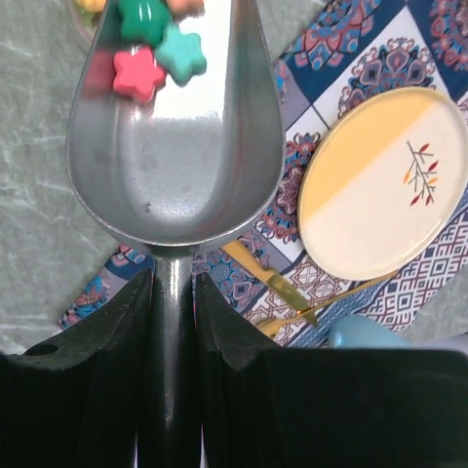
Is the yellow-and-white plate at (384, 185)'s width bigger than 10 cm? (yes/no)
yes
Now determine: the yellow-and-white plate at (384, 185) or the metal scoop at (175, 173), which is farther from the camera?
My answer is the yellow-and-white plate.
how far the yellow-and-white plate at (384, 185) from the metal scoop at (175, 173)
They're about 31.9 cm apart.
